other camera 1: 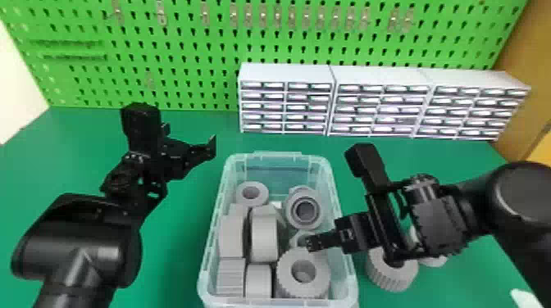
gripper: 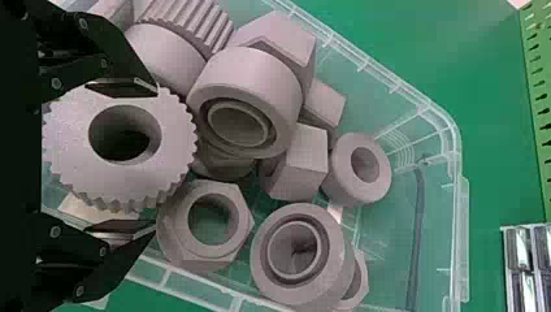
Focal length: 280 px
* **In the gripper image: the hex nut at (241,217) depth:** 27.9 centimetres
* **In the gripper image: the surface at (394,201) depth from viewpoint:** 37.3 centimetres
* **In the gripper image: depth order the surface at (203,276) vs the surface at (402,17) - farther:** the surface at (402,17)
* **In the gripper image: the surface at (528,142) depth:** 68.5 centimetres
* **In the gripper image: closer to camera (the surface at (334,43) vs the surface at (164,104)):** the surface at (164,104)
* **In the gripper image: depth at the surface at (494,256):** 50.3 centimetres
